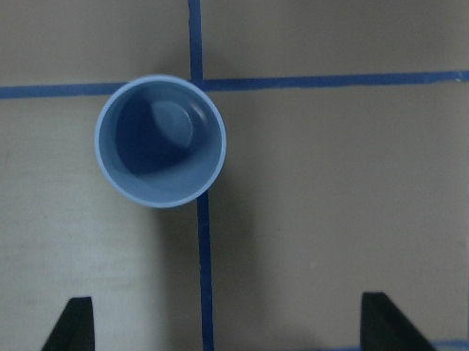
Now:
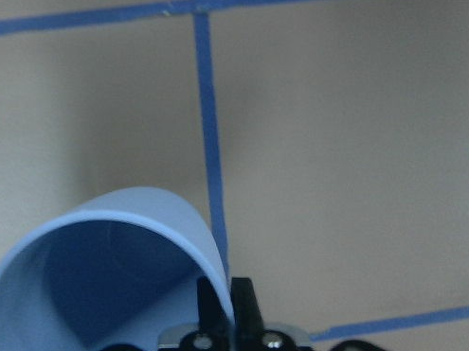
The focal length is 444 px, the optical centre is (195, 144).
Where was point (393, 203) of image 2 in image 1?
out of view
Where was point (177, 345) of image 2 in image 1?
out of view
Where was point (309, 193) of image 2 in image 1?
out of view
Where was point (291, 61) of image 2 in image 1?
out of view
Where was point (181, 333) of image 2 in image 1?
out of view
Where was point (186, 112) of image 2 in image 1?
out of view
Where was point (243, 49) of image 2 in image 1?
out of view
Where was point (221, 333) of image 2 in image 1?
out of view
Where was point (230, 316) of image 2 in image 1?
out of view
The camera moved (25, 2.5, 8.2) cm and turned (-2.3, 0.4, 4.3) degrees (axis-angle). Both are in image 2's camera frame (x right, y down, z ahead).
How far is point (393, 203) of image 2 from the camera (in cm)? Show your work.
In image 1: out of view, so can't triangulate
Estimated depth: about 30.1 cm
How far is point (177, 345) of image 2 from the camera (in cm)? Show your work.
In image 1: out of view, so can't triangulate
Estimated depth: about 12.3 cm
